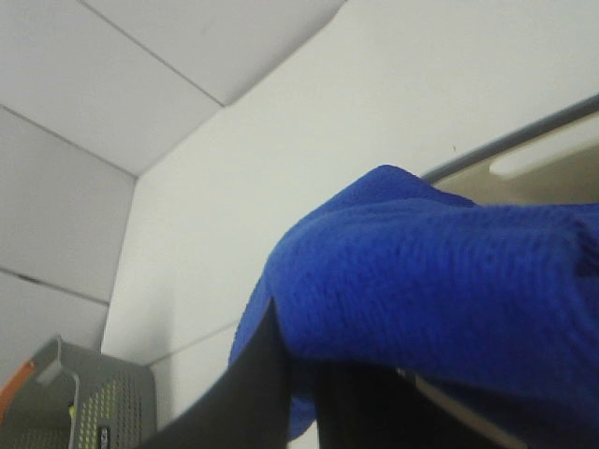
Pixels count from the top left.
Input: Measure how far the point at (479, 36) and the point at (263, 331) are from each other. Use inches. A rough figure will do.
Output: 25
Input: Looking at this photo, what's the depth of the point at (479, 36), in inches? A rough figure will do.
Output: 24
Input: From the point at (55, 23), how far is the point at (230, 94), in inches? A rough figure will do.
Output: 14
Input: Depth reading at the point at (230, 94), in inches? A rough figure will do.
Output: 41
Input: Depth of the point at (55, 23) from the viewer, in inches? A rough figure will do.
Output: 35
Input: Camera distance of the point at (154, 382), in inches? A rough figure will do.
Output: 32
